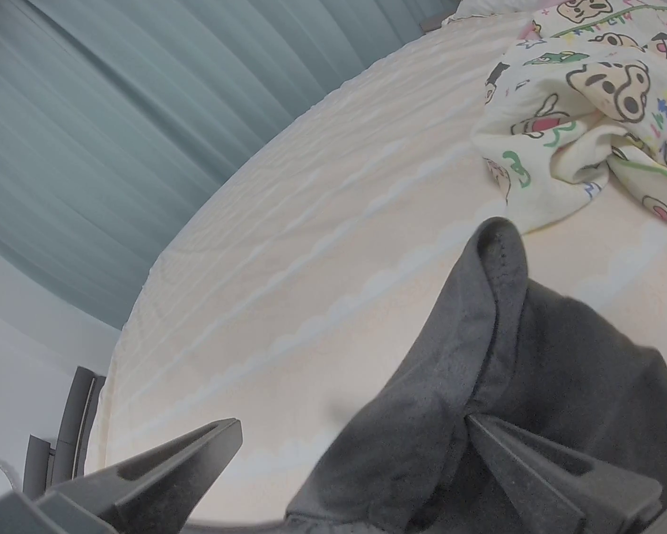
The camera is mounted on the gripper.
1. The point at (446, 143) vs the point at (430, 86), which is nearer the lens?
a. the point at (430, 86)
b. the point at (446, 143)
b
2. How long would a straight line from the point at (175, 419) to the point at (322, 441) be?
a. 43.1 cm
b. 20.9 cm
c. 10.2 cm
b
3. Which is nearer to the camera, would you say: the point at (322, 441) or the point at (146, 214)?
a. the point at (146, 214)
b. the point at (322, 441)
b
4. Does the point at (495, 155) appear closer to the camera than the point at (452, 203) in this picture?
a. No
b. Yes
b
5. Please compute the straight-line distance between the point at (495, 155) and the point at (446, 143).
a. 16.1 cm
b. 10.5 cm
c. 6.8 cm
b
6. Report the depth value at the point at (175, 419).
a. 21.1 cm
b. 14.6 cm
a
